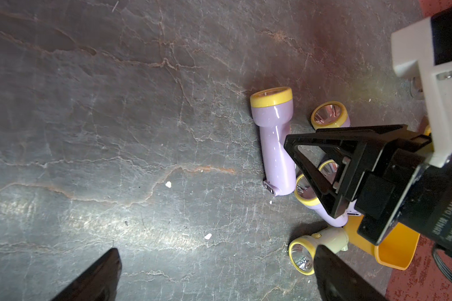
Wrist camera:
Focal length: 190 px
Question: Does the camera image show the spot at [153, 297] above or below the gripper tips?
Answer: below

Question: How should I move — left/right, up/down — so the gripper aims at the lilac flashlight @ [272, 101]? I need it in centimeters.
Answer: right by 5.6, up by 3.7

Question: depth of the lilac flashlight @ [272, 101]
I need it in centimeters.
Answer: 19.7

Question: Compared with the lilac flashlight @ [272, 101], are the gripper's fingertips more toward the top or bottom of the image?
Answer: bottom

